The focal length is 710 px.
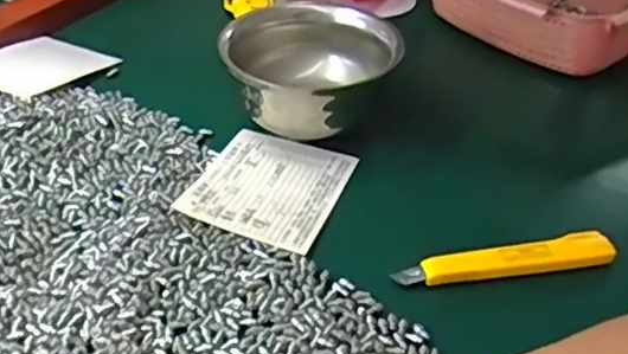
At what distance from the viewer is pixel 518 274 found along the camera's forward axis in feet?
1.351

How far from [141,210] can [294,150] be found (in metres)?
0.121

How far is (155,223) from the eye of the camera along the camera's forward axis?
425 millimetres

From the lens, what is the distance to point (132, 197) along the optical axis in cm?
45.4

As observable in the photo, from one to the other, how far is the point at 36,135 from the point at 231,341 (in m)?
0.214

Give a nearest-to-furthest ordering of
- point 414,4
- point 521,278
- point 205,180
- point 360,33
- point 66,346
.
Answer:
point 66,346
point 521,278
point 205,180
point 360,33
point 414,4

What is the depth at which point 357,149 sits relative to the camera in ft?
1.674

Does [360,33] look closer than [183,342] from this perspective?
No

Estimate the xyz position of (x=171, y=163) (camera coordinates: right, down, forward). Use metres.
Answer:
(-0.097, -0.009, 0.478)

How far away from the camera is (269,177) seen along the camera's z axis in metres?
0.477

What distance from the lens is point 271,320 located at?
377mm

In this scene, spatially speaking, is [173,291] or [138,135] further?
[138,135]

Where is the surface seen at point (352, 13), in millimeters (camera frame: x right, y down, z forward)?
(28, -120, 524)

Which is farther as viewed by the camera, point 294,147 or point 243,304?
point 294,147

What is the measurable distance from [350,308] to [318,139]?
15.1cm

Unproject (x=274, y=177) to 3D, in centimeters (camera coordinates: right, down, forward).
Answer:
(-2.7, 0.0, 47.6)

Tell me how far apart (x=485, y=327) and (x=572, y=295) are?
65 millimetres

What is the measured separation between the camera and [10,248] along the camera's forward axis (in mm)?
407

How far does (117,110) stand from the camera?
521 millimetres

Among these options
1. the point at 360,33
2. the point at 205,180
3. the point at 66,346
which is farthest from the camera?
the point at 360,33

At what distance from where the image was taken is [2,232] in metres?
0.415

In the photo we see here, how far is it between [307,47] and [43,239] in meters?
0.233

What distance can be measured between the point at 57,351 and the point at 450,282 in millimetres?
215
